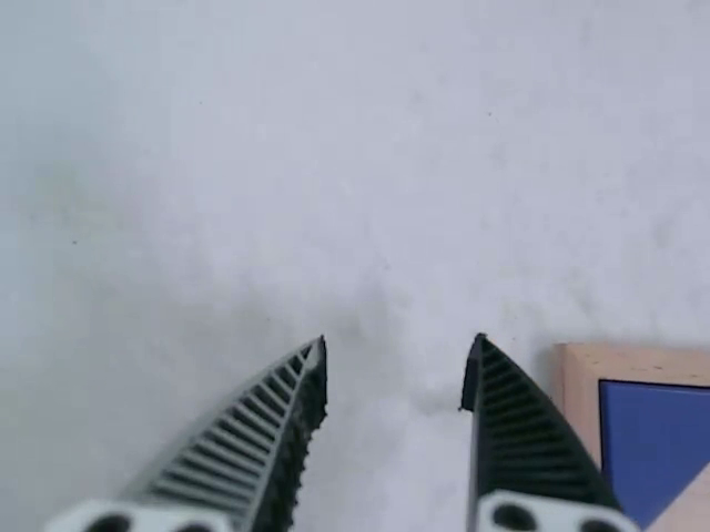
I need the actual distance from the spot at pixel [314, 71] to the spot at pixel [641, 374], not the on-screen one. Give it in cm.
13.2 centimeters
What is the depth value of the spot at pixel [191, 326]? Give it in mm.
148 millimeters
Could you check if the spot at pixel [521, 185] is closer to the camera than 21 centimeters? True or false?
True
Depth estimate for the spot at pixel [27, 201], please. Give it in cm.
15.8 centimeters
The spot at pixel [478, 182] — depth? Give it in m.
0.155 meters
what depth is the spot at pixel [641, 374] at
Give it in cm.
13.9 centimeters
